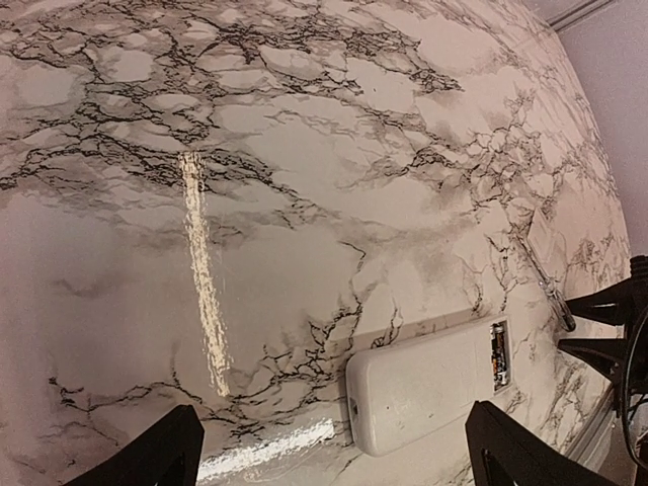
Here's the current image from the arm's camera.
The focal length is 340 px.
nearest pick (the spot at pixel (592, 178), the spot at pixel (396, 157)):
The spot at pixel (396, 157)
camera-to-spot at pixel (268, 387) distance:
14.1 cm
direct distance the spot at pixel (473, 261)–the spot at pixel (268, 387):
15.9 cm
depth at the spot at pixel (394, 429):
14.7 cm
